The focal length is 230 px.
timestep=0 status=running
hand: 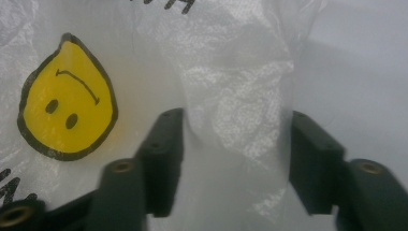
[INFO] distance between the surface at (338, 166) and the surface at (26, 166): 200 mm
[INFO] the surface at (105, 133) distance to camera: 169 mm
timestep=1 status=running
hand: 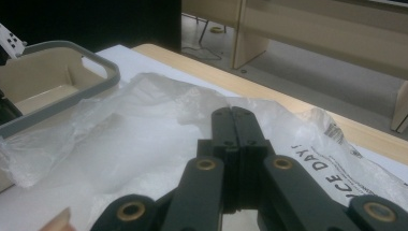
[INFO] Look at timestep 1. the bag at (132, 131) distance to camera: 378 mm
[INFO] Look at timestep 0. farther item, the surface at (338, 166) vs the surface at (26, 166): the surface at (26, 166)
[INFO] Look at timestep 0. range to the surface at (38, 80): 201 mm
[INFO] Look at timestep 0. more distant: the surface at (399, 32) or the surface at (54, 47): the surface at (54, 47)
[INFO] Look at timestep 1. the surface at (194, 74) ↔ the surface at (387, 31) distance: 1264 mm
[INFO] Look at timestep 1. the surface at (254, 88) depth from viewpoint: 532 mm
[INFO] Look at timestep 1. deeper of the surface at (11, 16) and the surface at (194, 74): the surface at (11, 16)
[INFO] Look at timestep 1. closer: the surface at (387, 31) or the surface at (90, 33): the surface at (90, 33)
